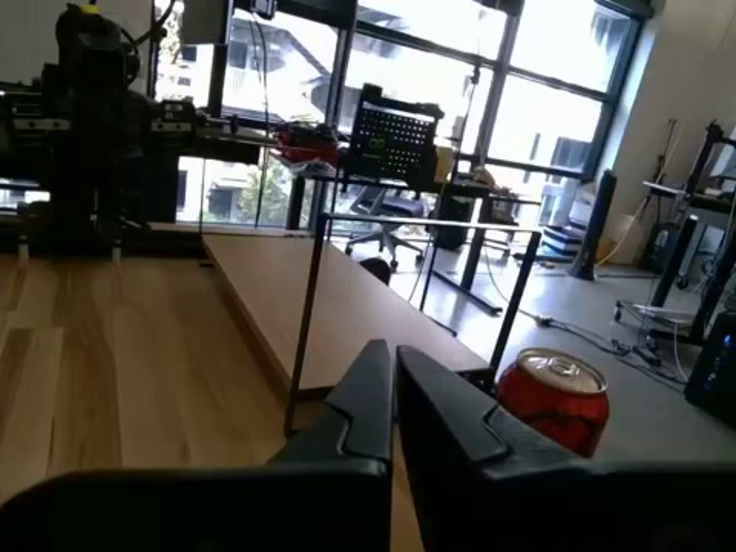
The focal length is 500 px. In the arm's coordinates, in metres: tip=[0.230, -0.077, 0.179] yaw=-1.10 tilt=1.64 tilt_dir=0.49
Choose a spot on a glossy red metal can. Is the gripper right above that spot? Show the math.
Glossy red metal can: at (551, 385)
Spot straight below the gripper: below the picture
Offset right in the picture ≈ 0.116 m
Offset up in the picture ≈ 0.157 m
Picture right, in the arm's axes = (cos(yaw), sin(yaw)) = (cos(-1.10), sin(-1.10)) = (0.454, -0.891)
Picture up, in the arm's axes = (-sin(yaw), cos(yaw)) = (0.891, 0.454)
Move = offset right * picture right + offset up * picture up = 0.116 * (0.454, -0.891) + 0.157 * (0.891, 0.454) = (0.193, -0.032) m
Target = tip + move = (0.230, -0.077) + (0.193, -0.032) = (0.423, -0.109) m
Distance to move = sqrt(0.193^2 + (-0.032)^2) = 0.196 m
Lined up (within 0.02 m)? 0.196 >= 0.02, so no
